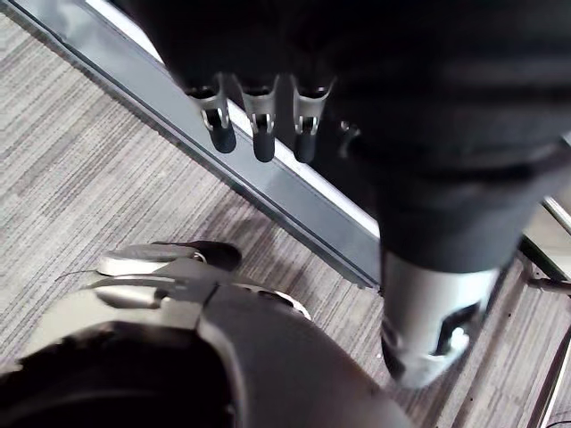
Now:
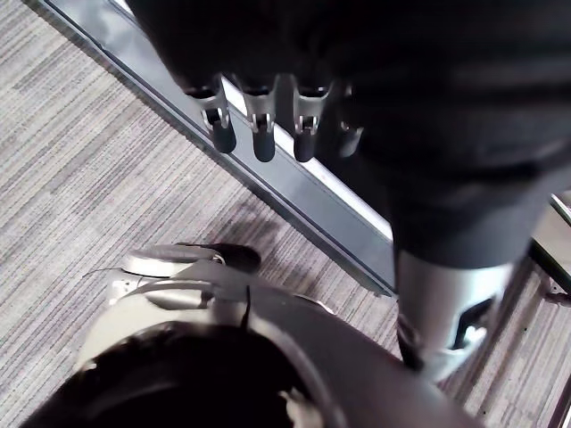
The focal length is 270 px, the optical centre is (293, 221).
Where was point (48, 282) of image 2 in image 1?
[19, 287]
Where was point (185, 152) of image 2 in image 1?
[158, 148]
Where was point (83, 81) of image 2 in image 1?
[48, 78]
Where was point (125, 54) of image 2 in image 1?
[87, 48]
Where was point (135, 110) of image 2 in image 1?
[103, 106]
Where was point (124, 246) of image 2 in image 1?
[97, 247]
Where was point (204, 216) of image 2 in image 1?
[181, 213]
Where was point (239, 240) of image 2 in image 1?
[218, 237]
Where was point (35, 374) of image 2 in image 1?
hidden
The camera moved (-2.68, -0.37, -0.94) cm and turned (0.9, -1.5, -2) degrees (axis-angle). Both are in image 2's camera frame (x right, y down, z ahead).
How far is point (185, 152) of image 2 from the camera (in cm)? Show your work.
Same point in image 1: (158, 148)
Lens distortion: small
Corrected for the turn = (158, 148) rotated by (-0.9, 1.5, 2) degrees = (170, 149)
Shift in x = 170 - 185 = -15 px
Pixels from centre = 170 - 293 = -123 px
Depth = (focal length * move right - pixels from centre * move ahead) / shift = (270 * (-2.68) - (-123) * (-0.94)) / (-15) = (-723.6 - 115.62) / (-15) = -839.22 / (-15) = 55.9 cm
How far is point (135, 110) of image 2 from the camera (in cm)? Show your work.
Same point in image 1: (103, 106)
Lens distortion: small
Corrected for the turn = (103, 106) rotated by (-0.9, 1.5, 2) degrees = (119, 107)
Shift in x = 119 - 135 = -16 px
Pixels from centre = 119 - 293 = -174 px
Depth = (focal length * move right - pixels from centre * move ahead) / shift = (270 * (-2.68) - (-174) * (-0.94)) / (-16) = (-723.6 - 163.56) / (-16) = -887.16 / (-16) = 55.4 cm
